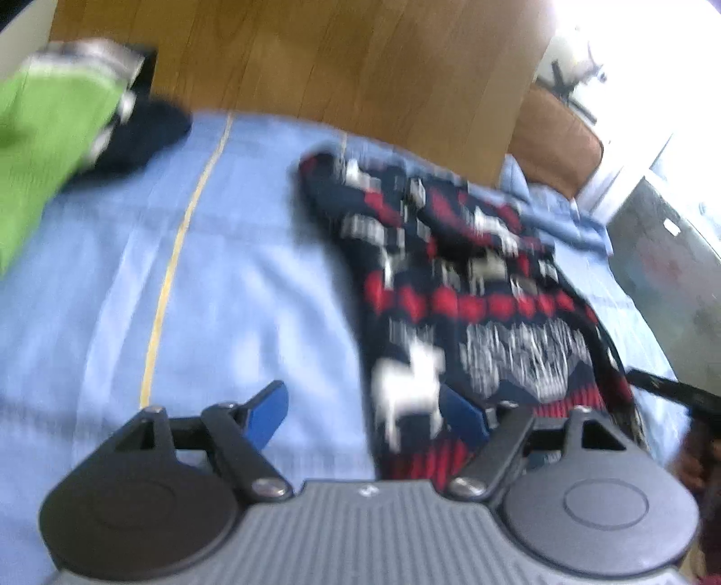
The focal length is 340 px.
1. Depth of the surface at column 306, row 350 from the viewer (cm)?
Approx. 18.6 cm.
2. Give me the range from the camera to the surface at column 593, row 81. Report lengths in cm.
Approx. 44.9 cm.
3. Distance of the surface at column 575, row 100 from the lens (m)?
Approx. 0.505 m.
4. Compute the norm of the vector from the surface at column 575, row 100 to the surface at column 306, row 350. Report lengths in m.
Approx. 0.709 m.
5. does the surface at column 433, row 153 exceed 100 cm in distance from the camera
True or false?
False.
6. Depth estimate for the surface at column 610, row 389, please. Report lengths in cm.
Approx. 27.4 cm.
